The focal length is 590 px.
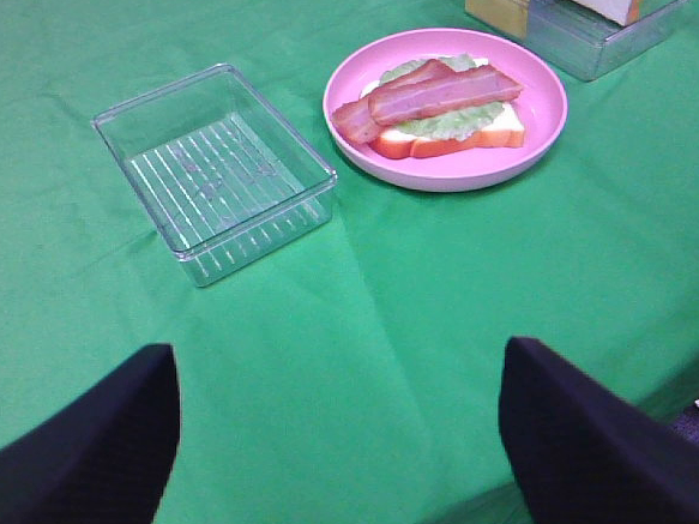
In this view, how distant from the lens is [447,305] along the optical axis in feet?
1.39

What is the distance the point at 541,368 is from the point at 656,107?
525mm

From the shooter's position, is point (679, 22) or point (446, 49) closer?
point (446, 49)

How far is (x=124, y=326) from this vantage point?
425mm

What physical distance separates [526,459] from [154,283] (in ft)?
1.25

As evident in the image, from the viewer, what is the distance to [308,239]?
46.6 cm

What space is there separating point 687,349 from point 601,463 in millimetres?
379

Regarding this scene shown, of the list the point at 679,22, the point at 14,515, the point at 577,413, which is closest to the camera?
the point at 14,515

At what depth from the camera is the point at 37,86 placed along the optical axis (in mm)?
608

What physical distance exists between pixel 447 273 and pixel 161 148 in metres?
0.29

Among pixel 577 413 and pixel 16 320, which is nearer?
pixel 577 413

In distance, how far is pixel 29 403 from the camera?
1.293 ft

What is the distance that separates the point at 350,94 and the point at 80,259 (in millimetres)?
278

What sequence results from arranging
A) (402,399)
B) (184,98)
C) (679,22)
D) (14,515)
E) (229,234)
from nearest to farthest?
(14,515) < (402,399) < (229,234) < (184,98) < (679,22)

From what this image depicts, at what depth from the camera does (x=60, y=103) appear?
0.59 m

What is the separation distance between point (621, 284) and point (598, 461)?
0.38 metres

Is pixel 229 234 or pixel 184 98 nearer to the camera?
pixel 229 234

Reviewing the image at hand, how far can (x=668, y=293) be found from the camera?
42.5cm

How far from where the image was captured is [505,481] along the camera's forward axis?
35.8cm

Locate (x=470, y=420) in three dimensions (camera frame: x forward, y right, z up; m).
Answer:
(0.374, 0.074, -0.097)

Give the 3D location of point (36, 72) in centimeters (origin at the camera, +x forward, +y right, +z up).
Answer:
(62.6, -33.7, 20.4)

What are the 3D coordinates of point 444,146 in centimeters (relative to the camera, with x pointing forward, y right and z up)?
(50.4, 8.1, 9.9)

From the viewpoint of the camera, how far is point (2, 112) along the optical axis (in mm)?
586
